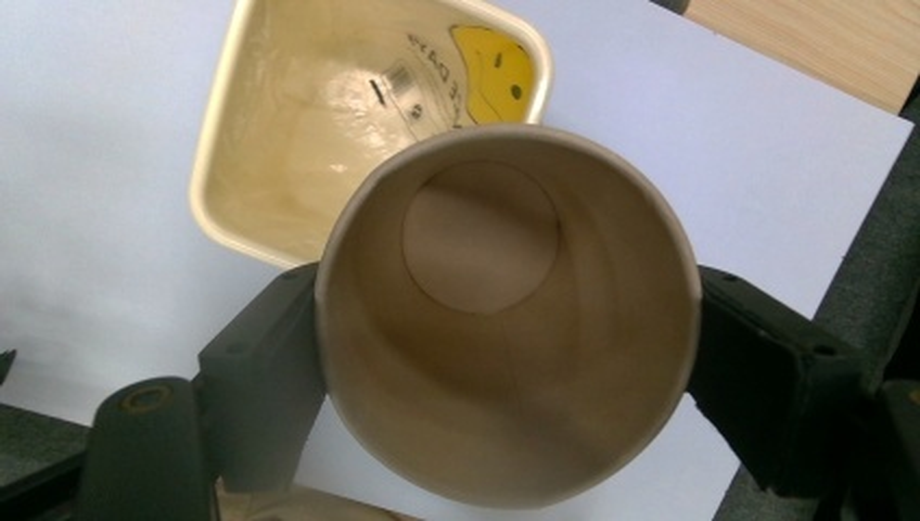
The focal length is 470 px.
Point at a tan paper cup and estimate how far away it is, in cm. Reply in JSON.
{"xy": [508, 278], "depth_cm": 17.8}
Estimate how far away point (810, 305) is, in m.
0.436
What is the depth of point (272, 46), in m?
0.259
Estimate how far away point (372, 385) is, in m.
0.103
